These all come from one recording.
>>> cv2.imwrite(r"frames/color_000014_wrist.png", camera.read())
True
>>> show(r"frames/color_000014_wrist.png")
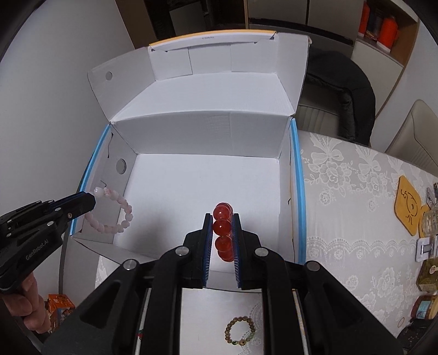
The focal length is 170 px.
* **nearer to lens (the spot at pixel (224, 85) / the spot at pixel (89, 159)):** spot at pixel (89, 159)
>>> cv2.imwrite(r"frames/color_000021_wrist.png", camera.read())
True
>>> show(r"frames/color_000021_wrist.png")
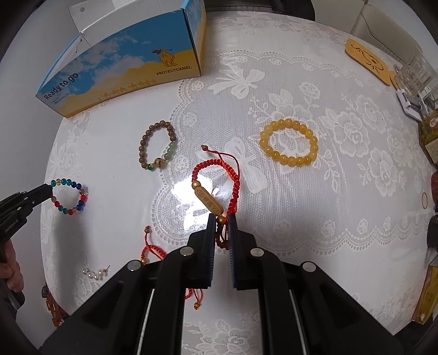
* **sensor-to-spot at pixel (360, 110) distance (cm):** 18.6
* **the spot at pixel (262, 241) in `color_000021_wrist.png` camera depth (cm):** 16.3
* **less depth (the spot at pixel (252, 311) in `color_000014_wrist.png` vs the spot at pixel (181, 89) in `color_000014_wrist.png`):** spot at pixel (252, 311) in `color_000014_wrist.png`
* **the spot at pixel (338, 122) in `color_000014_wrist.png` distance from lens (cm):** 38.2
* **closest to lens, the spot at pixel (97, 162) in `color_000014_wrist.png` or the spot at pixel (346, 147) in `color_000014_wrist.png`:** spot at pixel (97, 162) in `color_000014_wrist.png`
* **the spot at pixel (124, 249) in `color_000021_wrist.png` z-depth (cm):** 17.3
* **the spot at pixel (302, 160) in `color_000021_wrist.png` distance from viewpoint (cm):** 17.0
